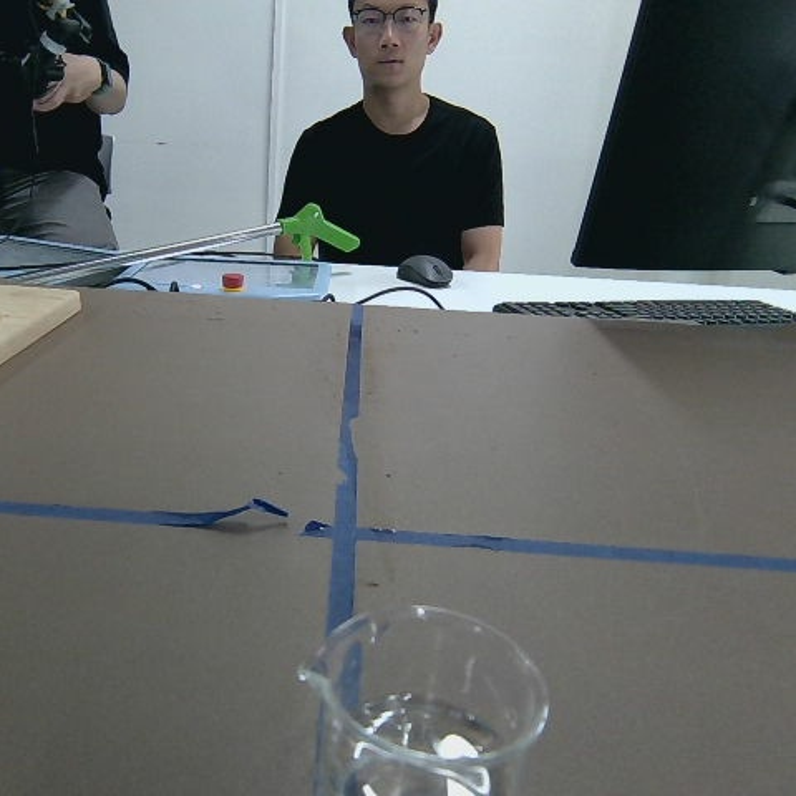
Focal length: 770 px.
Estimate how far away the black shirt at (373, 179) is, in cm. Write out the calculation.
Actual size ≈ 46.6 cm
Edge pixels: (287, 175), (501, 185)
Apparent size = √((501 - 287)² + (185 - 175)²) = 214 px
Depth = focal length × actual size / apparent size = 770 × 46.6 / 214 = 167.7 cm
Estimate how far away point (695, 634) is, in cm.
28.5
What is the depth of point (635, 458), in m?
0.427
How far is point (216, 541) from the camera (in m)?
0.328
